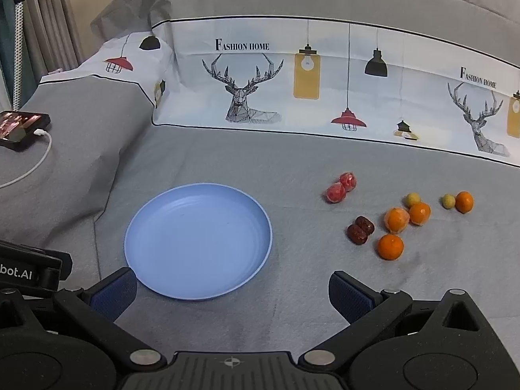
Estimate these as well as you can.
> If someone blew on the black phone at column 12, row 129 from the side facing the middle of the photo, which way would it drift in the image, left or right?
Left.
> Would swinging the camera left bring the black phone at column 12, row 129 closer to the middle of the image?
Yes.
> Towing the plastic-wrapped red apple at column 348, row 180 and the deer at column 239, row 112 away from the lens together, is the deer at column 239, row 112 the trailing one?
No.
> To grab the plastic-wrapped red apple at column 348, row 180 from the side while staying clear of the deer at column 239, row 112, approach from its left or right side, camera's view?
Right.
